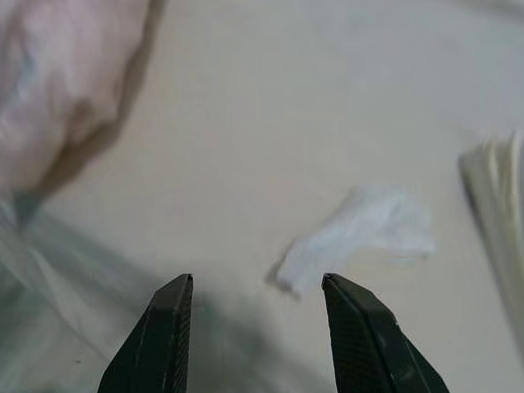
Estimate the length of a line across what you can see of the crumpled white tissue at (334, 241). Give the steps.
Real size: about 9.6 cm
Edge pixels: (277, 261), (424, 210)
Apparent size = sqrt((424 - 277)^2 + (261 - 210)^2) = 156 px
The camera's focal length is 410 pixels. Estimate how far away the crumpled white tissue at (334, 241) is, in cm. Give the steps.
Distance = focal length * real size / apparent size = 410 * 9.6 / 156 = 25.2 cm
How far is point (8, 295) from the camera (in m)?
0.82
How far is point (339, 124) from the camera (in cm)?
28.6
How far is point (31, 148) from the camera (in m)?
0.24
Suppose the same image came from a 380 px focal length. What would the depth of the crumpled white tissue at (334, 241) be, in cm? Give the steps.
Distance = focal length * real size / apparent size = 380 * 9.6 / 156 = 23.4 cm
